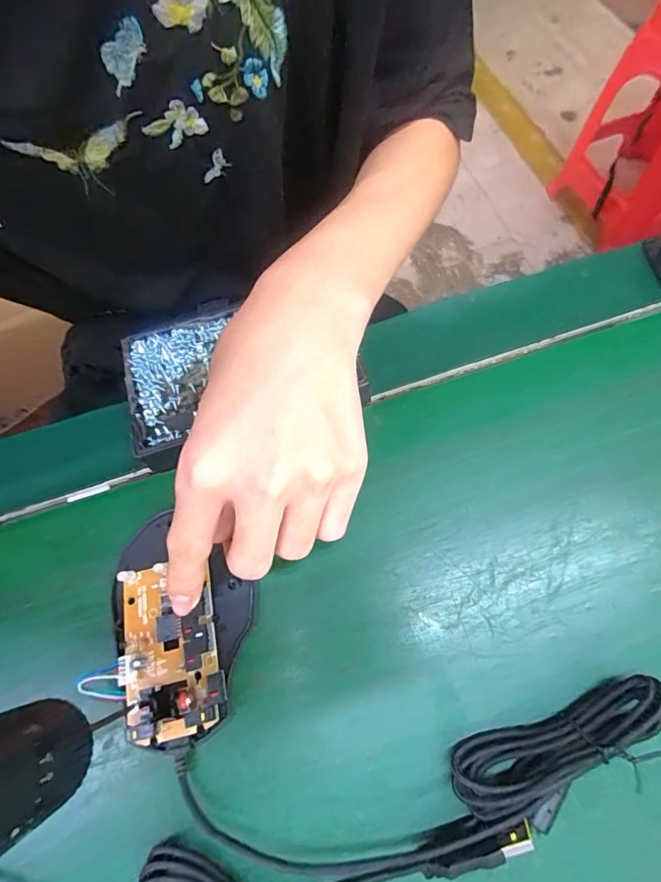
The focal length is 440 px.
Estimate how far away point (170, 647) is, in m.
0.217
